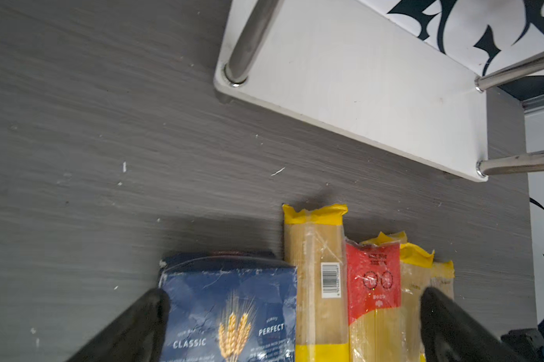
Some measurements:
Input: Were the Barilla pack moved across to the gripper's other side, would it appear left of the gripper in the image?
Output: No
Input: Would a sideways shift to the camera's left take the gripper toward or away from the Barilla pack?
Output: Toward
